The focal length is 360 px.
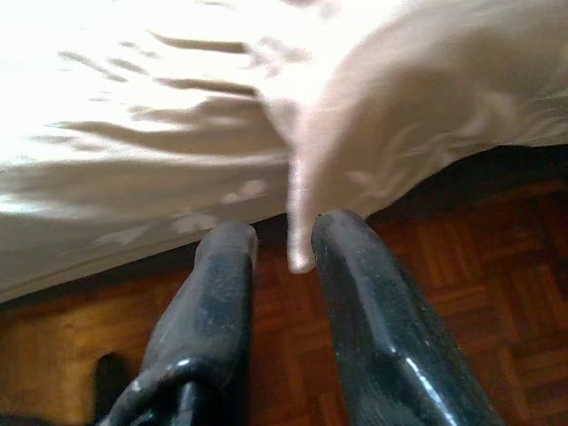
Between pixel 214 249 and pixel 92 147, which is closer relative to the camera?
pixel 214 249

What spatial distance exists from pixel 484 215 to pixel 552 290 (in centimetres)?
24.0

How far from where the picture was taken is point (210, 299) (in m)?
0.061

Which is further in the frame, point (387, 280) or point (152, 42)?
point (152, 42)

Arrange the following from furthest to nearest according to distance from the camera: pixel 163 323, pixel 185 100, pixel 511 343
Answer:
1. pixel 511 343
2. pixel 185 100
3. pixel 163 323

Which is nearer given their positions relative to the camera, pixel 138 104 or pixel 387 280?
pixel 387 280

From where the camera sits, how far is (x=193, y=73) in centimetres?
26.9

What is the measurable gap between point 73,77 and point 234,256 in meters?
0.271

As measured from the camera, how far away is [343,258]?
7.4 cm

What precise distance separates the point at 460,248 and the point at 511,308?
18.5 cm

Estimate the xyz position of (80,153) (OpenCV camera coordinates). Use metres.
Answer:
(-0.155, -0.042, 0.273)

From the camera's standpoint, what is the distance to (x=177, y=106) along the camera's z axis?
0.267 metres

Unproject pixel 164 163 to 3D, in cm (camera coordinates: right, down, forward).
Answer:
(-9.2, -3.6, 28.0)

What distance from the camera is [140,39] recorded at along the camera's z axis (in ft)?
0.896

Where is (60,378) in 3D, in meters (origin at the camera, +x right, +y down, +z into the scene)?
(-0.504, 0.387, 0.811)

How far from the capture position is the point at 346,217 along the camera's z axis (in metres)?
0.090

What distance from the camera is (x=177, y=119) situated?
0.877ft

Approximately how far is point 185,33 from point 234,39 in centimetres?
4.1

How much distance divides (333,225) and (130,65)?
0.252 metres

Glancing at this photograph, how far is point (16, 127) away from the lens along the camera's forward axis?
0.271m

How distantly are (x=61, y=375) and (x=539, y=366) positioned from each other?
1110 millimetres

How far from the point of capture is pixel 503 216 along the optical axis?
34.35 inches

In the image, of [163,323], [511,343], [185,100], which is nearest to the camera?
[163,323]
